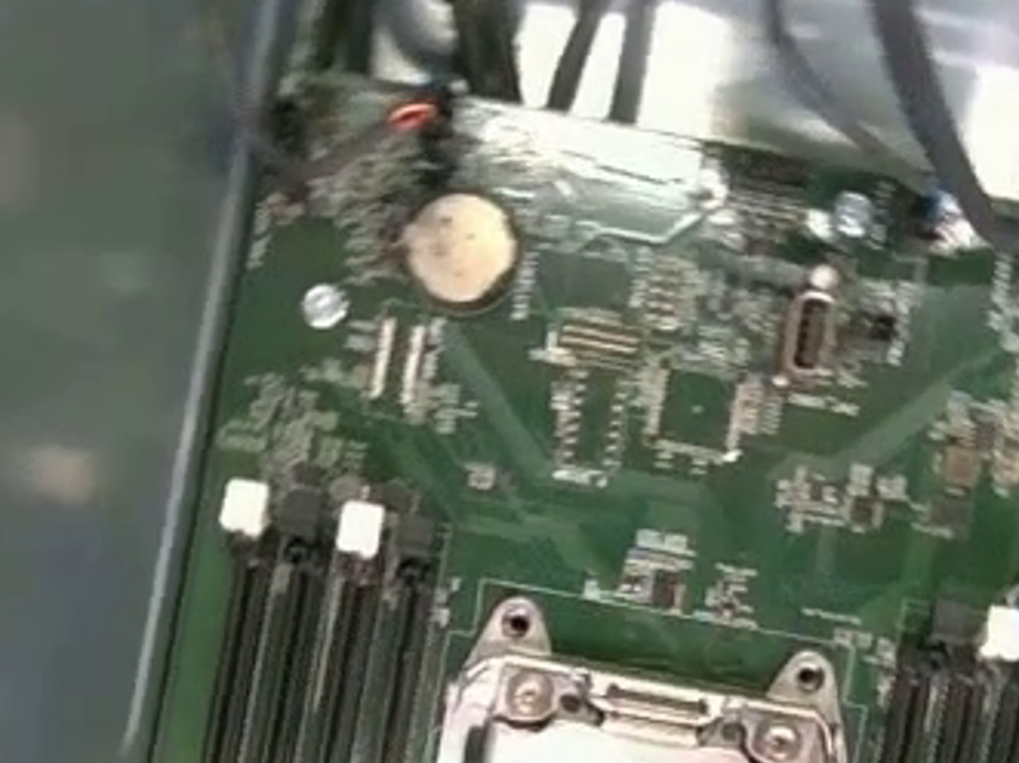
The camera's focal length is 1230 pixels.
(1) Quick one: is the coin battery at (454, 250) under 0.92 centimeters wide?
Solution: No.
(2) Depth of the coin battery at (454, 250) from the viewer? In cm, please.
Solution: 22.3
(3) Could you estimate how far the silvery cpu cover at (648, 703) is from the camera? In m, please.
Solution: 0.223
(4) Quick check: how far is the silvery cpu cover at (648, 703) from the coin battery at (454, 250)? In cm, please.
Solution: 9.0
